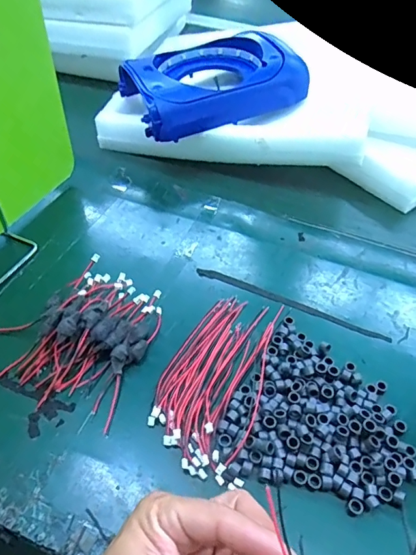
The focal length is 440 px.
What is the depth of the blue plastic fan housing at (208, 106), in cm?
59.1
